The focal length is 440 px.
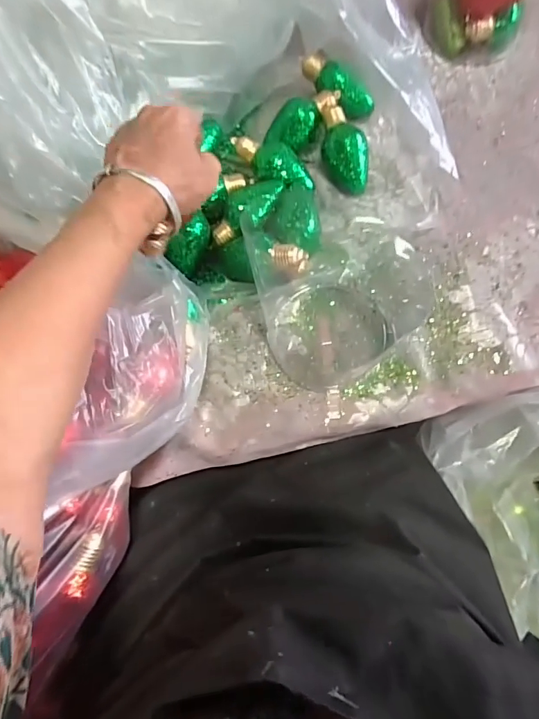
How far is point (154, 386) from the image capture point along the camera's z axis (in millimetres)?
360

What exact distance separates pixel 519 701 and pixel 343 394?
302mm

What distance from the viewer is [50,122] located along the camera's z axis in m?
0.380

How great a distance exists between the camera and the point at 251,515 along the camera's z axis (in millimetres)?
399

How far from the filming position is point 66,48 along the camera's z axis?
1.193ft

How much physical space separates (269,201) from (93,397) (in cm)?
28.9

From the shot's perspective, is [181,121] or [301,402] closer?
[181,121]

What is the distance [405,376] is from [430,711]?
0.326 m

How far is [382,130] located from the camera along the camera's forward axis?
1.847ft

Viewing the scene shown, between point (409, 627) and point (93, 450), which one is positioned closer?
point (409, 627)

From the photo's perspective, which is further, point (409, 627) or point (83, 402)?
point (83, 402)

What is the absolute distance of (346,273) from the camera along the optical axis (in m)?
0.501

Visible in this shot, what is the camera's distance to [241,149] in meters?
0.524

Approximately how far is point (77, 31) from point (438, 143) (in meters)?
0.329

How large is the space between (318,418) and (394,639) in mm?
270

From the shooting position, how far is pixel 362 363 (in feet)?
1.500

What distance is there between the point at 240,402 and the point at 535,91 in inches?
21.54

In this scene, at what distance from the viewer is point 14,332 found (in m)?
0.226

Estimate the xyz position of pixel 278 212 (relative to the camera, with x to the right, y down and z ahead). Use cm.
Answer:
(1.2, -15.6, 49.1)

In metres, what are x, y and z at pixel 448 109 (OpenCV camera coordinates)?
(0.231, -0.317, 0.583)

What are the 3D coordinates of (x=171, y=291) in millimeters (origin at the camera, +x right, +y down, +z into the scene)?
(-80, -54, 373)

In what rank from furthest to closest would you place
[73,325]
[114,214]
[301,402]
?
[301,402]
[114,214]
[73,325]

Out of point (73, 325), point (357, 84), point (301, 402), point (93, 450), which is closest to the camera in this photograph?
point (73, 325)
